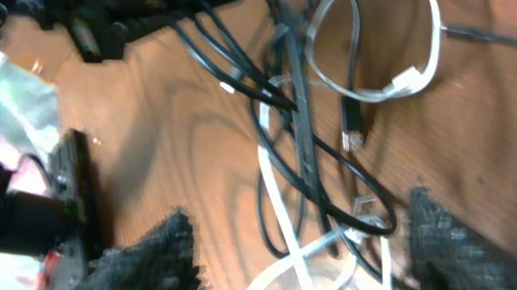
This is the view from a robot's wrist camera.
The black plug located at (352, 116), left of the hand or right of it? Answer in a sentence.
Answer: Aligning the TCP with the black plug located at (352, 116) requires a shift to the right.
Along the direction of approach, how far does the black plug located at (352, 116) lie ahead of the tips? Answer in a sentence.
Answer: Projected onto the approach axis, the distance from the fingertips to the black plug located at (352, 116) comes to 144 mm.
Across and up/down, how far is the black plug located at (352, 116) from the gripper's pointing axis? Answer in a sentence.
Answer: To center the black plug located at (352, 116) on the tool axis, the gripper moves 44 mm right and 29 mm down.
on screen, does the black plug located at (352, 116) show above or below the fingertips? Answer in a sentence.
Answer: The black plug located at (352, 116) appears above the fingertips in the 2D image.
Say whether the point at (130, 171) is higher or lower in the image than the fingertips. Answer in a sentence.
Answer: The point at (130, 171) is higher in the image.
